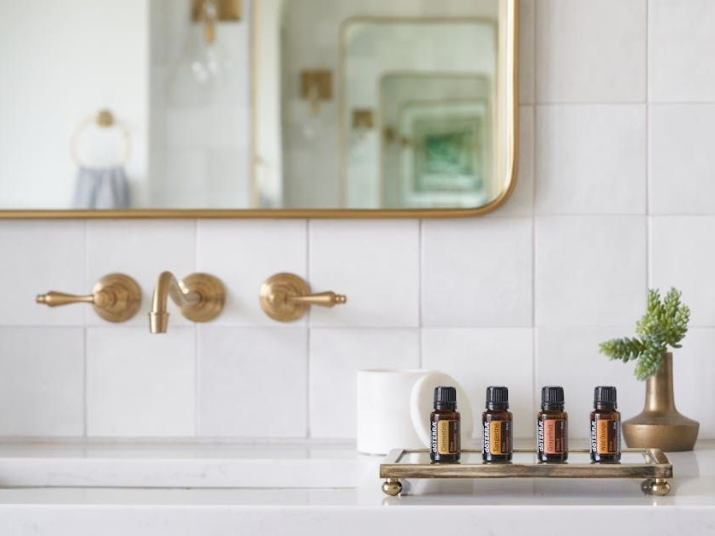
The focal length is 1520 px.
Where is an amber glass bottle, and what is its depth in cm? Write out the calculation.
Location: (497, 427)
Opposite edges: (497, 386), (497, 462)
Apparent size = 462 - 386 = 76 px
True size ~ 6.9 cm
Depth = focal length * true size / apparent size = 1520 * 6.9 / 76 = 138.0 cm
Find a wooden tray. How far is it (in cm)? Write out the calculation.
Location: (527, 468)
Opposite edges: (379, 468), (672, 469)
Apparent size = sqrt((672 - 379)**2 + (469 - 468)**2) = 293 px
True size ~ 26.1 cm
Depth = focal length * true size / apparent size = 1520 * 26.1 / 293 = 135.4 cm
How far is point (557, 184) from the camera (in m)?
1.683
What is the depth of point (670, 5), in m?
1.683
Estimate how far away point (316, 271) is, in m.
1.686
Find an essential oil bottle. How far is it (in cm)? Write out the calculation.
Location: (445, 427)
Opposite edges: (445, 462), (446, 387)
Apparent size = sqrt((446 - 445)**2 + (462 - 387)**2) = 75 px
True size ~ 6.8 cm
Depth = focal length * true size / apparent size = 1520 * 6.8 / 75 = 137.8 cm
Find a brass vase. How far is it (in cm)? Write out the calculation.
Location: (661, 416)
Opposite edges: (658, 448), (665, 353)
Apparent size = sqrt((665 - 658)**2 + (448 - 353)**2) = 95 px
True size ~ 9.9 cm
Depth = focal length * true size / apparent size = 1520 * 9.9 / 95 = 158.4 cm
